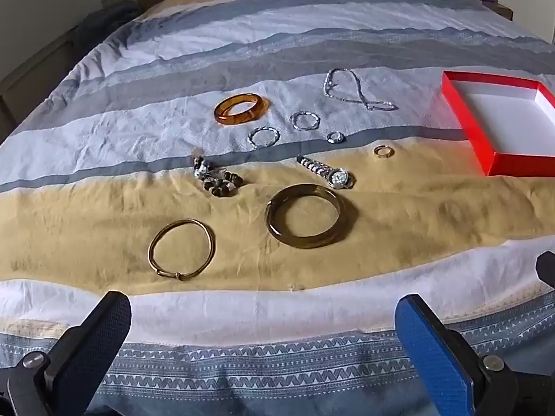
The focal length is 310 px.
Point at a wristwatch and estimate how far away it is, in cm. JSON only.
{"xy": [327, 172], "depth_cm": 33.7}
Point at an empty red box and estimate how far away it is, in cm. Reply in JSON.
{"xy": [514, 123], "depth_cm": 34.2}
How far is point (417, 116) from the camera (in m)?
0.377
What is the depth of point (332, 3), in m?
0.872
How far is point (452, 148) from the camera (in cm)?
32.6
